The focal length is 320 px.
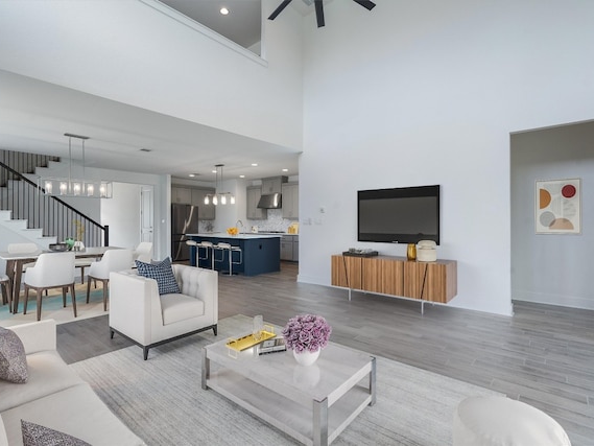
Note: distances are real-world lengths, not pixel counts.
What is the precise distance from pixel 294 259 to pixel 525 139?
628 centimetres

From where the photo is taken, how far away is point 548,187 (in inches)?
196

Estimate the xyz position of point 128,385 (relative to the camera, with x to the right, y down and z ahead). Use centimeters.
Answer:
(-132, 127, 245)

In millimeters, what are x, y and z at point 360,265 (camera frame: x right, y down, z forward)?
(989, 673, 5066)

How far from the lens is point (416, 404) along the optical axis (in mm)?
2286

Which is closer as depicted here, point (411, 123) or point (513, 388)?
point (513, 388)

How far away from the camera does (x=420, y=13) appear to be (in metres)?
5.14

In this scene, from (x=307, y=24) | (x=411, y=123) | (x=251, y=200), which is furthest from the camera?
(x=251, y=200)

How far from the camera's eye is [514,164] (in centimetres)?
532

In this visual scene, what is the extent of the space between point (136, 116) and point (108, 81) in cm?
63

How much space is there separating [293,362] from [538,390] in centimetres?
194

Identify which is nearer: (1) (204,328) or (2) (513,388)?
(2) (513,388)

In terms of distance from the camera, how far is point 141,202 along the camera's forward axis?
9.72 meters

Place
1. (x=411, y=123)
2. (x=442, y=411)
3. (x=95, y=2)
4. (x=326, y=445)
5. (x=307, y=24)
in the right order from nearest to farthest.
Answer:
1. (x=326, y=445)
2. (x=442, y=411)
3. (x=95, y=2)
4. (x=411, y=123)
5. (x=307, y=24)

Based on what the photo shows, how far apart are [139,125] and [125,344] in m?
2.98

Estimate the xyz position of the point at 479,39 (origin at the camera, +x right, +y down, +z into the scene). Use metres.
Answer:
(2.57, -2.60, 4.64)

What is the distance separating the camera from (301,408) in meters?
2.11

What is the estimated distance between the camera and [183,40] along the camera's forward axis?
4.19 metres

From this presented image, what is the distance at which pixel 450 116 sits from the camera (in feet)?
16.0

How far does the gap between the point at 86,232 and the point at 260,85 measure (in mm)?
5784

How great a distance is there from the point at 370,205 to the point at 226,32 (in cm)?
496

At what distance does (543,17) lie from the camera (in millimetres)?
4189

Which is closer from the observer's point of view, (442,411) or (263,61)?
(442,411)
